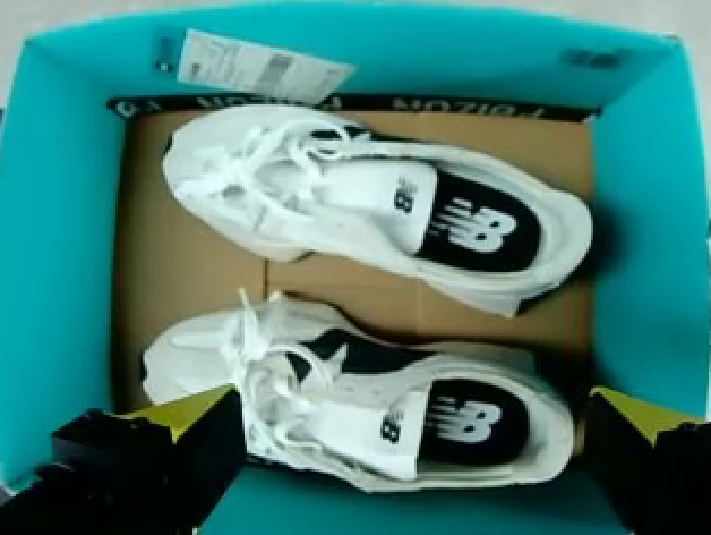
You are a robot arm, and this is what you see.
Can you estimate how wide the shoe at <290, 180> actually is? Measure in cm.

7.1 cm.

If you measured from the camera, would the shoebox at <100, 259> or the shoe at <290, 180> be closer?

The shoe.

